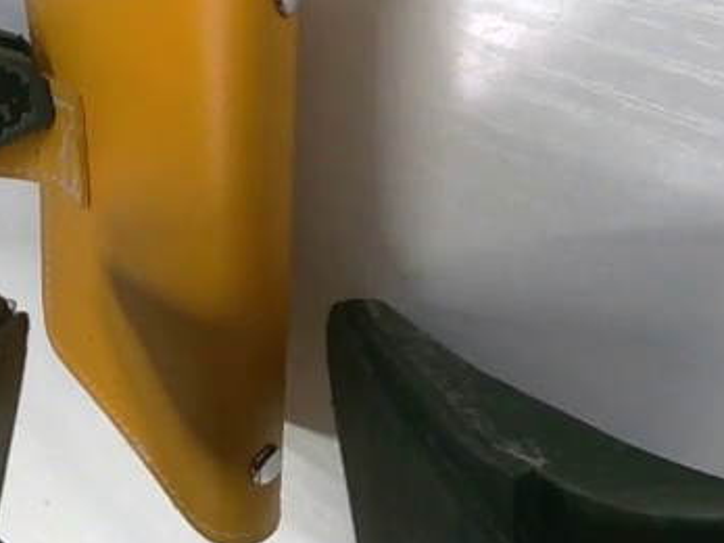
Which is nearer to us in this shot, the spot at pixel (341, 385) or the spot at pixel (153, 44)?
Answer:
the spot at pixel (153, 44)
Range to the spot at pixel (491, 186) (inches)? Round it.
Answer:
about 5 inches
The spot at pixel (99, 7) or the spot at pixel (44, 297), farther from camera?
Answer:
the spot at pixel (44, 297)
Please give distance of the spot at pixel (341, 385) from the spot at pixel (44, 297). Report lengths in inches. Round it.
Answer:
about 3 inches
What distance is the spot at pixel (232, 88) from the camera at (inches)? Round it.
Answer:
about 4 inches
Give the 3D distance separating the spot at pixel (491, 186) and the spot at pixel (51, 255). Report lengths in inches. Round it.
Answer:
about 4 inches
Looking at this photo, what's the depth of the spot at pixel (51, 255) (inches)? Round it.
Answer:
about 7 inches
